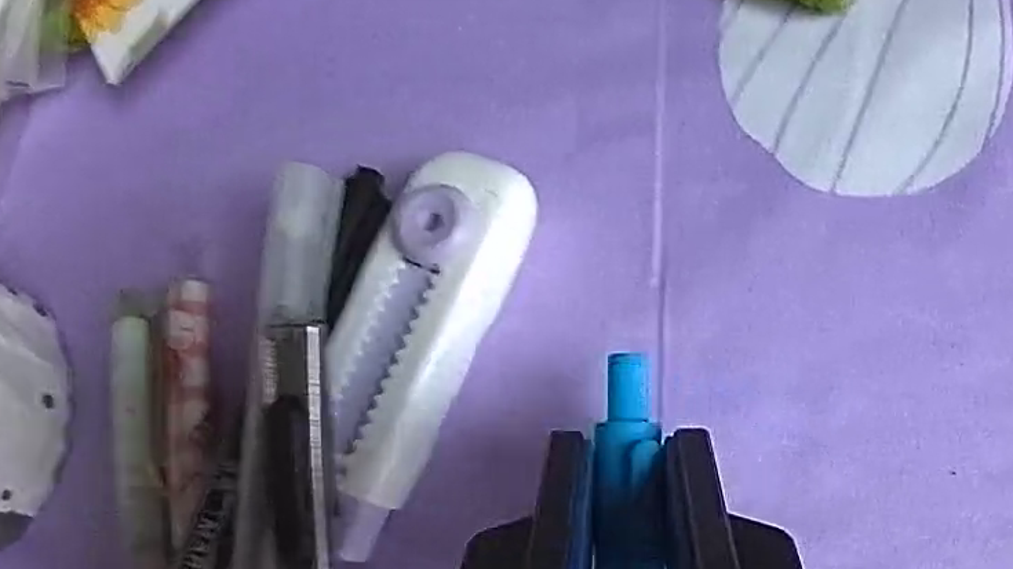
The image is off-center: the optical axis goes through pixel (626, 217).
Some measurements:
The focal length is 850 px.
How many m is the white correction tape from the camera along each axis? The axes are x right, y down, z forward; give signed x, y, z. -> [-0.034, 0.014, 0.145]
